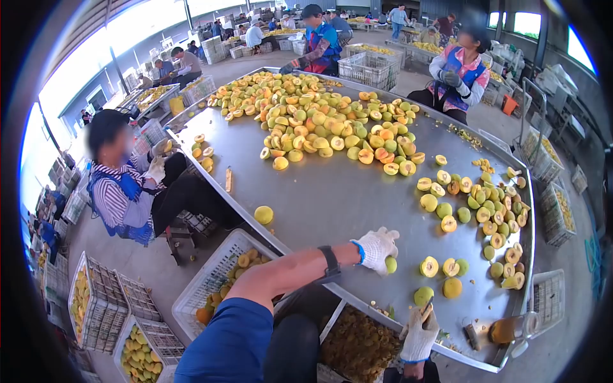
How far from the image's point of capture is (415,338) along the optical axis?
0.971ft

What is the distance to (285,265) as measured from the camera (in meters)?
0.34

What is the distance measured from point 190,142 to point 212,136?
15.2cm

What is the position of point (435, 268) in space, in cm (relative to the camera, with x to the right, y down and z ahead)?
(34.0, 21.7, 47.9)

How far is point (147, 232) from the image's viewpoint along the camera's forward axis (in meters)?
0.68

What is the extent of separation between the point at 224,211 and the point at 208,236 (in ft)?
0.73

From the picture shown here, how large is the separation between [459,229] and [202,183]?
119.5 centimetres

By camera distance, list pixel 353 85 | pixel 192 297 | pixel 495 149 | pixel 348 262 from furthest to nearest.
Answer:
1. pixel 353 85
2. pixel 495 149
3. pixel 192 297
4. pixel 348 262

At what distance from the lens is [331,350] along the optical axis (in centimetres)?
61.4

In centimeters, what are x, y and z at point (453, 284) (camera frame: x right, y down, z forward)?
(39.6, 26.8, 44.0)

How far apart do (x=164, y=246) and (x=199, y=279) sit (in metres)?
0.70

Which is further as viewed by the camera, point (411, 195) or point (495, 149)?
point (495, 149)

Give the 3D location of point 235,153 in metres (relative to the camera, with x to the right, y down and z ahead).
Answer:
(-0.419, -0.203, 0.896)

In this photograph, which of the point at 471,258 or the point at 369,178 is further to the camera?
the point at 369,178

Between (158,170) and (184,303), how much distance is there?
62.4cm

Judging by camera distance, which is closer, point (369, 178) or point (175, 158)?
point (369, 178)

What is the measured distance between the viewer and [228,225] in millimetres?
1111

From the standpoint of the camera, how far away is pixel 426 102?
124.4 centimetres

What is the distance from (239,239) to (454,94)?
1.75 meters

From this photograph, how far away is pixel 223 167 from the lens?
83.8cm

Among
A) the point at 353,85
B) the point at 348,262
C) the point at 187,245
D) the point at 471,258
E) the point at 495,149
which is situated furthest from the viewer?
the point at 353,85

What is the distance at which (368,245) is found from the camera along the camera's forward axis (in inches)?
17.50

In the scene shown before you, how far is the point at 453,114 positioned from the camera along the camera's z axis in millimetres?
1144
